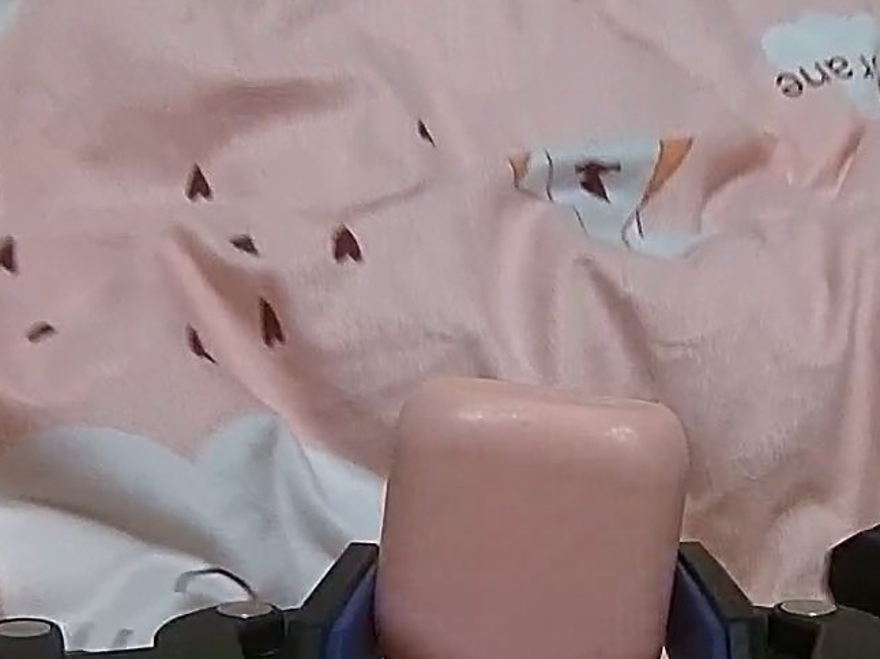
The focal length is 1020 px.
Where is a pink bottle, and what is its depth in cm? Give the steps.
Position in the image: (533, 512)
Opposite edges: (378, 601), (663, 638)
Apparent size = √((663 − 378)² + (638 − 601)²) = 287 px
Real size ≈ 3.6 cm
Depth = focal length × real size ÷ apparent size = 1020 × 3.6 ÷ 287 = 12.8 cm
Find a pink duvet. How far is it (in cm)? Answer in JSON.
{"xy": [239, 45], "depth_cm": 38.7}
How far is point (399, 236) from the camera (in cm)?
31.7
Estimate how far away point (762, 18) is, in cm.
55.6
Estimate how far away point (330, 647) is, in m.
0.108
